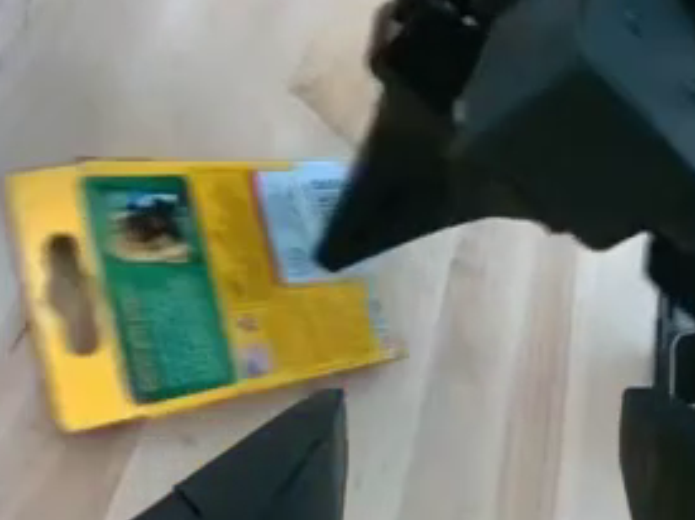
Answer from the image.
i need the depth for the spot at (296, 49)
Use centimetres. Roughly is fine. I'd say 31 centimetres.
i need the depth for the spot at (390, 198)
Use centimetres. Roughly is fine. I'd say 24 centimetres.
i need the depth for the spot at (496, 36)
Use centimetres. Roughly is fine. I'd say 18 centimetres.
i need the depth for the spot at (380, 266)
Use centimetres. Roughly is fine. I'd say 30 centimetres.
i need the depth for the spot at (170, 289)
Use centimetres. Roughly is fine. I'd say 23 centimetres.
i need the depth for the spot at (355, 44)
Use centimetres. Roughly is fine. I'd say 33 centimetres.
